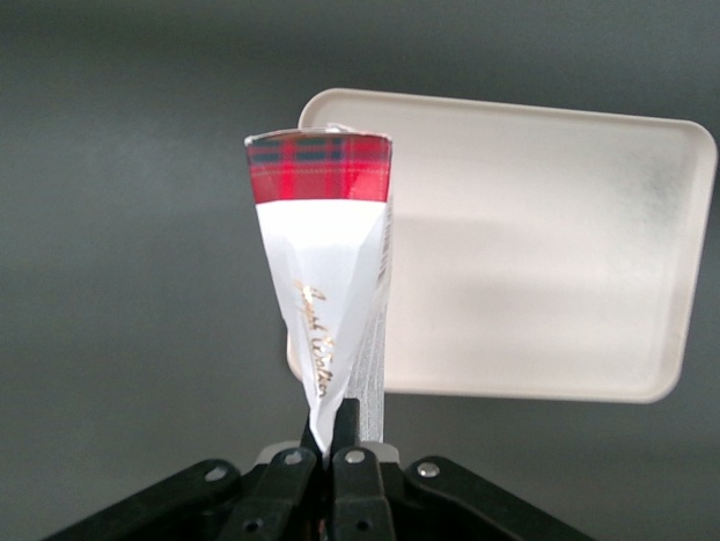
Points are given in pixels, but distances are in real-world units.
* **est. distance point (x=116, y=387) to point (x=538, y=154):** 44 centimeters
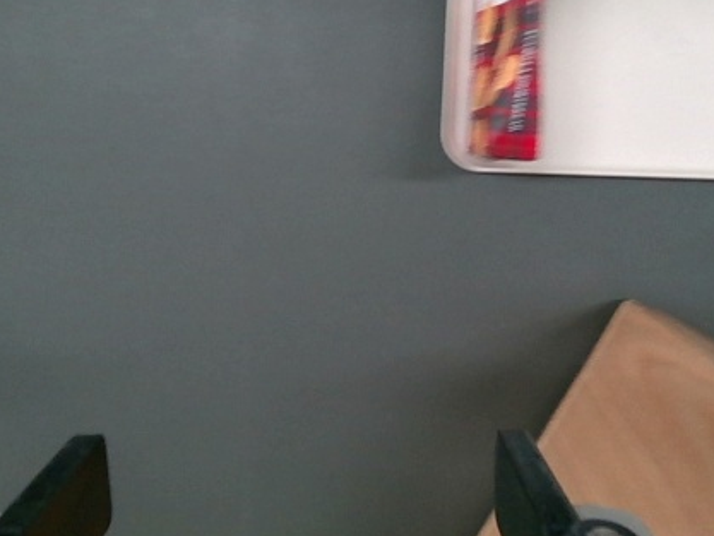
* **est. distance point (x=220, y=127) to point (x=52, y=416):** 34 centimeters
